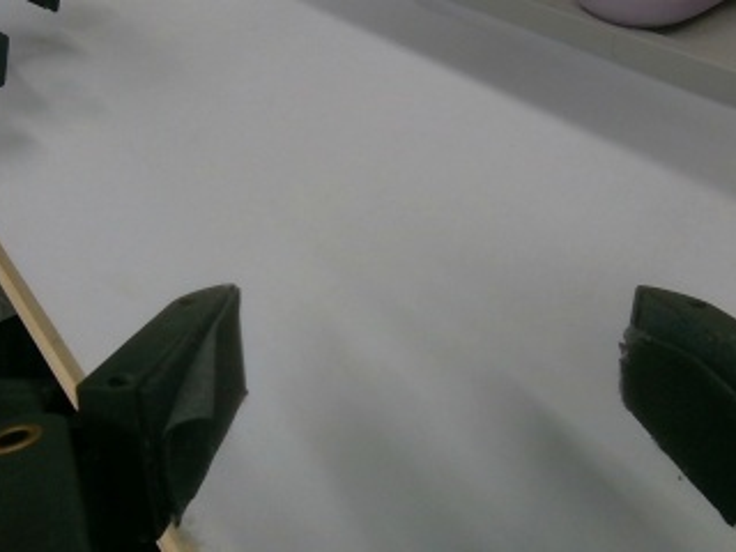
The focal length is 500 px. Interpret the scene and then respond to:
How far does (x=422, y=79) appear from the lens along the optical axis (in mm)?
214

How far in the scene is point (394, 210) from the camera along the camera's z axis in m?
0.17

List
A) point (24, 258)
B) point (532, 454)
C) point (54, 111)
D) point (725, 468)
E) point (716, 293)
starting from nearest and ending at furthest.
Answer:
point (725, 468), point (532, 454), point (716, 293), point (24, 258), point (54, 111)

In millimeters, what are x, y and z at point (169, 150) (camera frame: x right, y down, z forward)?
(-78, -49, 198)

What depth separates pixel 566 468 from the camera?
0.369ft

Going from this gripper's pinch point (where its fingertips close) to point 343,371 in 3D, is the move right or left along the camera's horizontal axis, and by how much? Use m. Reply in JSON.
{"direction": "left", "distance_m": 0.019}

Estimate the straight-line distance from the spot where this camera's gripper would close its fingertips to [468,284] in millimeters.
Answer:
39

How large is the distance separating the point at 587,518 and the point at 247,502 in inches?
2.98

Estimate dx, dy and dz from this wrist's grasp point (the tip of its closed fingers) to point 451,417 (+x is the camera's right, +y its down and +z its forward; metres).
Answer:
(0.008, 0.028, 0.011)

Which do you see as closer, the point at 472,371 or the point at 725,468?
the point at 725,468

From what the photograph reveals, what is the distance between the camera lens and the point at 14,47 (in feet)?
0.86

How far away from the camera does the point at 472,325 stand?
0.452 feet

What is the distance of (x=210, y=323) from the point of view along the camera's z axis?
3.23 inches

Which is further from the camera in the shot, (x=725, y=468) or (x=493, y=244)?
(x=493, y=244)

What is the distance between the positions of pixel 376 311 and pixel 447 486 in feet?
0.17

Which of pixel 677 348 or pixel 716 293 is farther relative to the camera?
pixel 716 293

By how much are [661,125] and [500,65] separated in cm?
7.1

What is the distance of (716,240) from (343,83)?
154 millimetres

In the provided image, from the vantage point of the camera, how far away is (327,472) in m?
0.12

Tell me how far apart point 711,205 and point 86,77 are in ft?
0.88

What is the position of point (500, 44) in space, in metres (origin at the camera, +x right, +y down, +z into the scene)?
(0.061, -0.106, 0.226)

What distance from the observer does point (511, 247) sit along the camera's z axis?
154 mm

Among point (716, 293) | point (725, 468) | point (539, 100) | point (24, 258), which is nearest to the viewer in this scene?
point (725, 468)

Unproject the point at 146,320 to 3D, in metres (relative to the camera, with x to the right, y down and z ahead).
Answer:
(-0.065, 0.013, 0.149)

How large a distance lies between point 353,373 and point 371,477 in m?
0.03

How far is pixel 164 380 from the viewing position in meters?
0.07

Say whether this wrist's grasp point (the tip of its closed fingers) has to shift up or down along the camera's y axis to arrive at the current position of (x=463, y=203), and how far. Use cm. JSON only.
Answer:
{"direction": "up", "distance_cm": 3.1}
